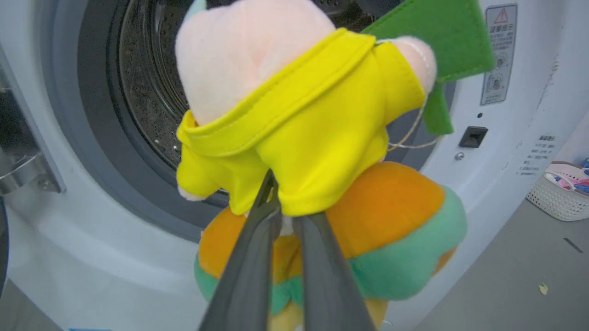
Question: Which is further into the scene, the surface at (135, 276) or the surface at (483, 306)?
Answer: the surface at (483, 306)

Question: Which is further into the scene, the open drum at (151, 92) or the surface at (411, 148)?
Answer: the open drum at (151, 92)

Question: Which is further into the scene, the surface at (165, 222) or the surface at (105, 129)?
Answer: the surface at (165, 222)

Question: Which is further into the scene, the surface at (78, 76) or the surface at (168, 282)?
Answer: the surface at (168, 282)

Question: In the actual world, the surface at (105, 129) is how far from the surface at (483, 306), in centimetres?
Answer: approx. 85.4 cm

